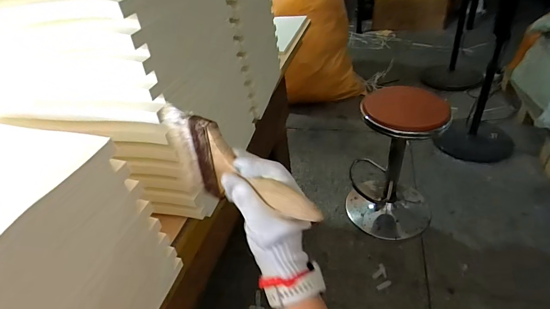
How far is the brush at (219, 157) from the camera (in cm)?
35.0
